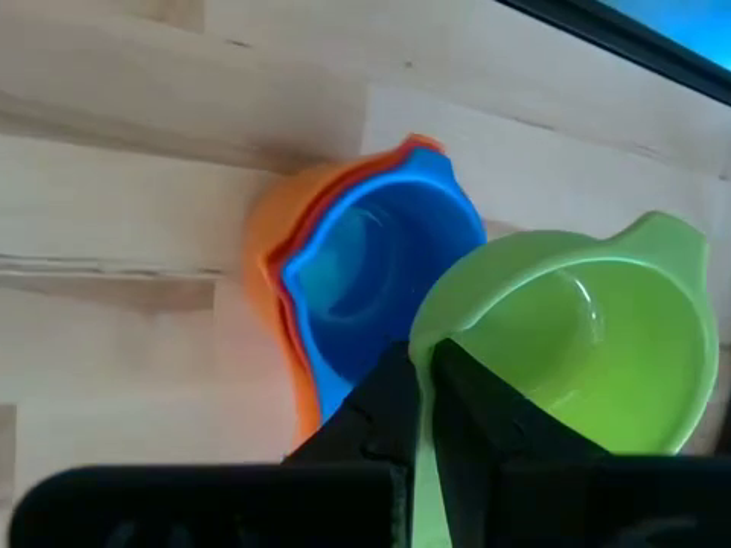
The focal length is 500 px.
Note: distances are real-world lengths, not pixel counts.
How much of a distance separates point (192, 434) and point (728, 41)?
0.419 metres

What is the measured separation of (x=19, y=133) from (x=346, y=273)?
0.119 meters

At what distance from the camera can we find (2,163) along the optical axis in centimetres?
15.2

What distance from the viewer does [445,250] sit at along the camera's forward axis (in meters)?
0.186

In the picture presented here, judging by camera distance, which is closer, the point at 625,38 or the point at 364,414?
the point at 364,414

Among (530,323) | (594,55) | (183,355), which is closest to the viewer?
(530,323)

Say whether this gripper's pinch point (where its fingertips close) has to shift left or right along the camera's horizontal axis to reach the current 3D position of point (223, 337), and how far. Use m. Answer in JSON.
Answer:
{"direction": "left", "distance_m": 0.070}

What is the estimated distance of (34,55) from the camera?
0.495ft

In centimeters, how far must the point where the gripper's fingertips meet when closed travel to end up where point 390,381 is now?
2.9

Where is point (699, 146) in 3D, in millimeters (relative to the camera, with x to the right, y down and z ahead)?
(240, -91, 347)

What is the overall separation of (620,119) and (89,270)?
0.972ft

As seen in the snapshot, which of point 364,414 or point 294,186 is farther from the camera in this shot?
point 294,186

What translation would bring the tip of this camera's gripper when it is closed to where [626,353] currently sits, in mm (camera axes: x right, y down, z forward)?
(54, 1, 14)

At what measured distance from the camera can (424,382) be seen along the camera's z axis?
8.9 centimetres

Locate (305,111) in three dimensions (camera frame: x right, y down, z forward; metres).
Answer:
(-0.024, -0.065, 0.197)

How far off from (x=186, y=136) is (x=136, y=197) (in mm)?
28

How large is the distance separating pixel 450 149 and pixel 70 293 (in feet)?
0.559

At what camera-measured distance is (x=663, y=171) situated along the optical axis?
33.0cm

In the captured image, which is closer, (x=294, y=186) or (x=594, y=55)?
(x=294, y=186)

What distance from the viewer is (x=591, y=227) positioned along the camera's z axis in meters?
0.303

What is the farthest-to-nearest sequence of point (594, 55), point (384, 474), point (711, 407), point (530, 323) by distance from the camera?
point (711, 407) > point (594, 55) > point (530, 323) > point (384, 474)

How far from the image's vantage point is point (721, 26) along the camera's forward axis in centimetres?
32.9

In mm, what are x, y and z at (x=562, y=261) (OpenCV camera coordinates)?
(39, -3, 97)

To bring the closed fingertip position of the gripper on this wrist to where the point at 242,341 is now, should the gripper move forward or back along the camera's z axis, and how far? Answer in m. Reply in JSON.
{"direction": "forward", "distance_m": 0.095}

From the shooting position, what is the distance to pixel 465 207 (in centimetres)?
16.7

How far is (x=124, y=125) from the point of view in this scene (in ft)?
0.547
